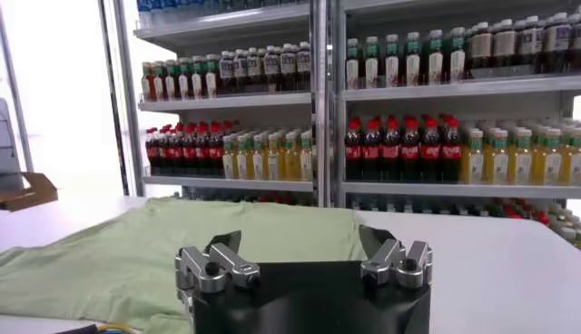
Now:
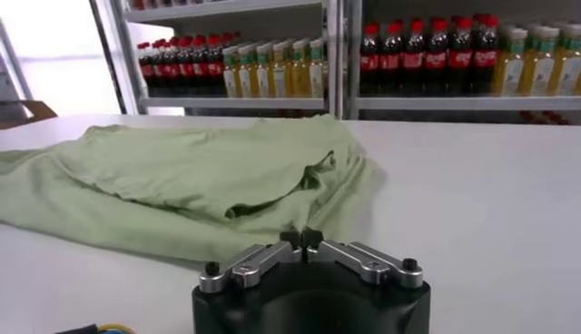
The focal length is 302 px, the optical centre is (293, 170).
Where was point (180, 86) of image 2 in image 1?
[181, 167]
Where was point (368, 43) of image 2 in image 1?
[351, 135]
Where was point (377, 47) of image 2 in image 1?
[359, 139]
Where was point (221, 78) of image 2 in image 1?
[220, 161]
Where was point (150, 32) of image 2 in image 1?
[156, 118]
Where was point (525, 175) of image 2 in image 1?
[476, 263]
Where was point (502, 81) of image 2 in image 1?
[468, 171]
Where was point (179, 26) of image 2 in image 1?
[184, 113]
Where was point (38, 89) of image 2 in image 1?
[41, 162]
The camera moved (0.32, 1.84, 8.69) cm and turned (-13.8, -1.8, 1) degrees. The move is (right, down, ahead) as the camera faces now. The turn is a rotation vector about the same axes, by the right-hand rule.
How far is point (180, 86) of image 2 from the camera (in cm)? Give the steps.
Match in image 1: (181, 167)
Lens distortion: small
Without the rotation = (181, 167) rotated by (13.8, 1.8, -1) degrees = (188, 95)
Shift in y = 95 − 86 = 9 px, too small to triangulate
Depth ≈ 131.7 cm
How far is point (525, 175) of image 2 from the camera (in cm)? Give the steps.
Match in image 1: (476, 263)
Lens distortion: small
Without the rotation = (476, 263) rotated by (13.8, 1.8, -1) degrees = (482, 185)
Shift in x = 482 − 525 = -43 px
Pixels from centre = 482 − 293 = 189 px
Depth = (focal length × move right − pixels from centre × move ahead) / shift = (302 × 0.32 − 189 × 8.69) / (-43) = (96.64 − 1642.41) / (-43) = -1545.77 / (-43) = 35.9 cm
